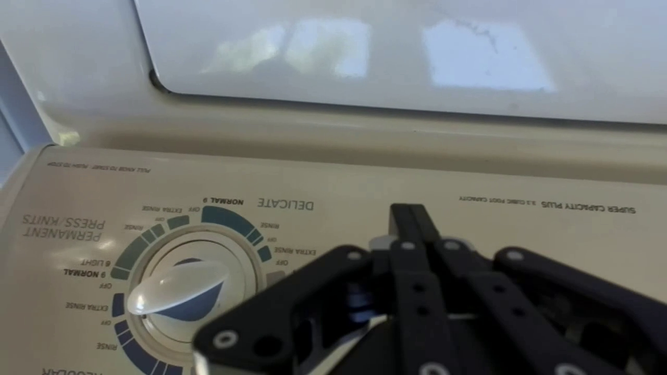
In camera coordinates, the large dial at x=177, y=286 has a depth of 18 centimetres.
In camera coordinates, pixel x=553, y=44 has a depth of 21 centimetres.
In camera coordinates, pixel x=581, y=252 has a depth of 21 centimetres.
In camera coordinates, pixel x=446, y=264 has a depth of 12 centimetres.
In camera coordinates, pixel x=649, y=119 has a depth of 23 centimetres.
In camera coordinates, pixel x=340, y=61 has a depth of 22 centimetres.
